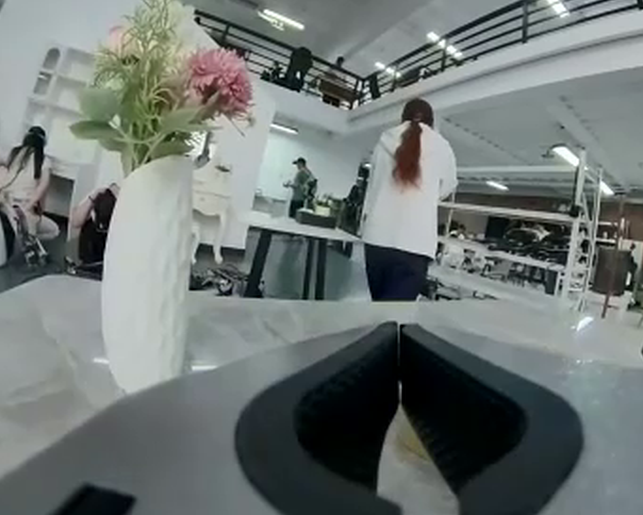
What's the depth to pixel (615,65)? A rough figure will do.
107 cm

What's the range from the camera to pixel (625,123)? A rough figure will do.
196 cm

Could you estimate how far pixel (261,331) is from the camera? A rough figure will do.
41 cm

